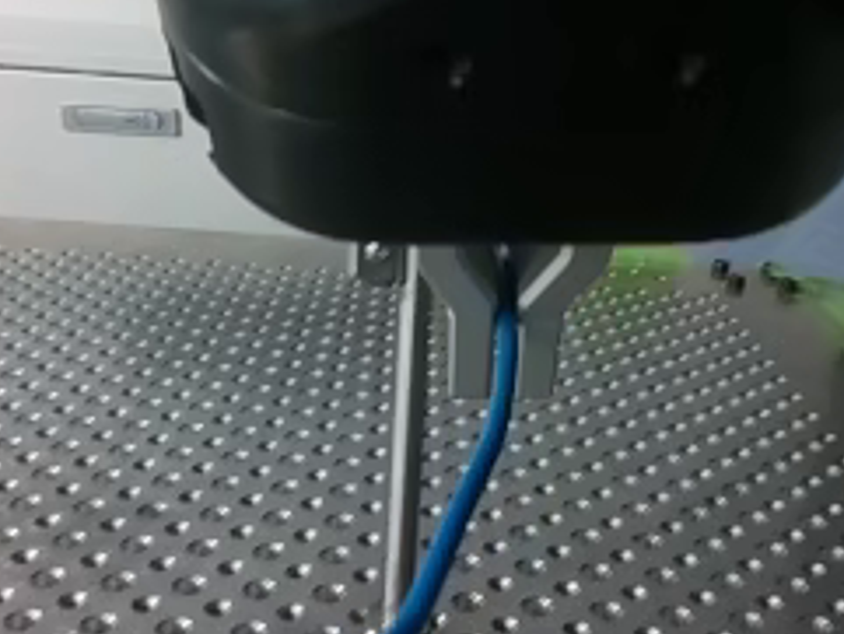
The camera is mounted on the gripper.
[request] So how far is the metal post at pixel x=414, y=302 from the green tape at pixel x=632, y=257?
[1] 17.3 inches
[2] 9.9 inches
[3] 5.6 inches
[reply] [1] 17.3 inches
